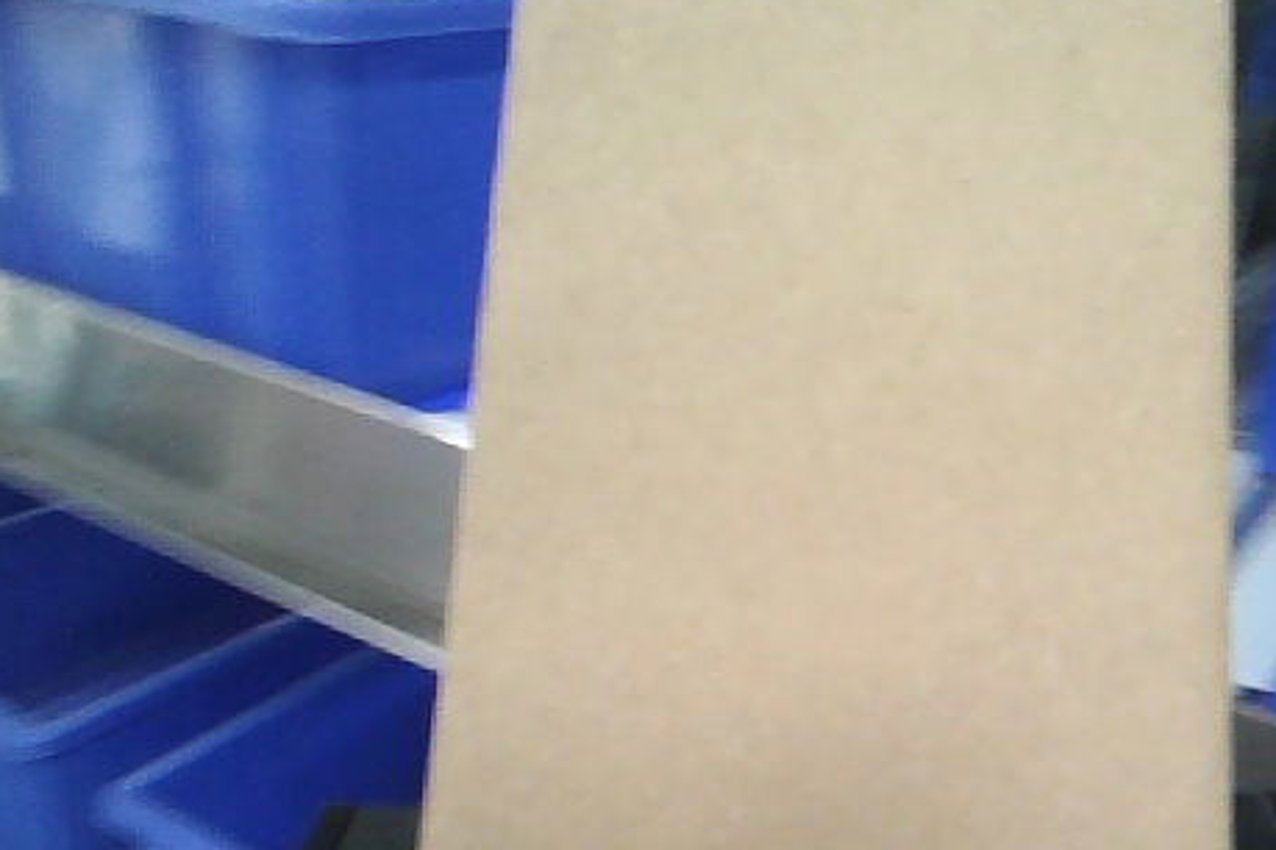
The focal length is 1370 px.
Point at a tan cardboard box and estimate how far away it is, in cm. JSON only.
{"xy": [838, 534], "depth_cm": 8.1}
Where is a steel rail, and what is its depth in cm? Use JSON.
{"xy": [179, 423], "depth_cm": 62.5}
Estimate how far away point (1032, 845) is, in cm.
8.2
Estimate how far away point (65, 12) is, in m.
0.576
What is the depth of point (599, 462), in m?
0.081
